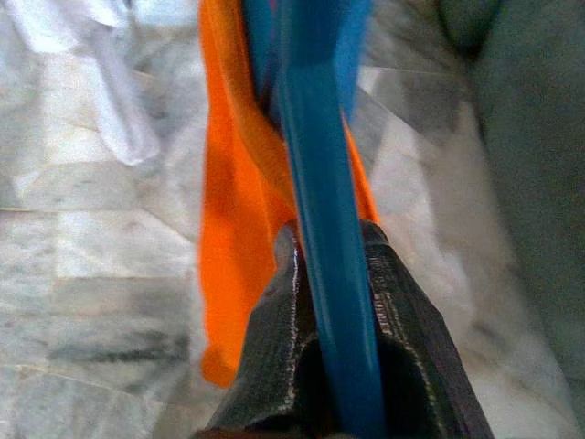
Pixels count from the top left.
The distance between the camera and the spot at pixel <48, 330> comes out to 693 mm.
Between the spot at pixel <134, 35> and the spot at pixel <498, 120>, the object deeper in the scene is the spot at pixel <134, 35>.
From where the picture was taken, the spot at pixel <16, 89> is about 916 mm away.
